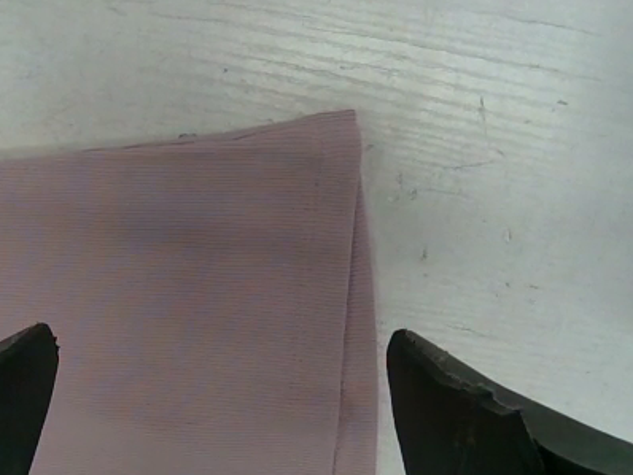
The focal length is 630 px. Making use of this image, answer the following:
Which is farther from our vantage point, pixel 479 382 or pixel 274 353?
pixel 274 353

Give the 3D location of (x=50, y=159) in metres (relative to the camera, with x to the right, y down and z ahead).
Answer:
(-0.102, -0.030, 0.232)

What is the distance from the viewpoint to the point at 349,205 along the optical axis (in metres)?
0.23

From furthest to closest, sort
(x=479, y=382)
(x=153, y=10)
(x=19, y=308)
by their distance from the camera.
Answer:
1. (x=19, y=308)
2. (x=153, y=10)
3. (x=479, y=382)

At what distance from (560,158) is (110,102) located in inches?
6.36

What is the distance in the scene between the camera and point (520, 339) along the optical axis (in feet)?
0.78

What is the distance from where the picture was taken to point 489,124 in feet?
0.74

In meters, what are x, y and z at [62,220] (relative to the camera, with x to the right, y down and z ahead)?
(-0.099, -0.007, 0.236)

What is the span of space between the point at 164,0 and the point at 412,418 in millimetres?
168

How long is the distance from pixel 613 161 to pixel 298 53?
11.4 cm

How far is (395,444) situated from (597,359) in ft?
0.27

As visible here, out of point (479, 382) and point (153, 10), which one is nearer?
point (479, 382)

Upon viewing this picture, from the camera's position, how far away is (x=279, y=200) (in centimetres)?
23.2

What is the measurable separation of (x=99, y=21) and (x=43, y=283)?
10.3 centimetres

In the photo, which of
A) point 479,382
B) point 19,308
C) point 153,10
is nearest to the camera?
point 479,382

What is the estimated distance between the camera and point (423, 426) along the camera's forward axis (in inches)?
4.83

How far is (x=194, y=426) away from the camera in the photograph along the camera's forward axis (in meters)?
0.25

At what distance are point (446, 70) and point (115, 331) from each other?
0.518ft

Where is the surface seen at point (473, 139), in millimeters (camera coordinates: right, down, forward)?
(54, -34, 226)

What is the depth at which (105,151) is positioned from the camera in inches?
9.08

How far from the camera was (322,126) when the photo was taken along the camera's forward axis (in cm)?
22.7

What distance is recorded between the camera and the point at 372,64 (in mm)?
223
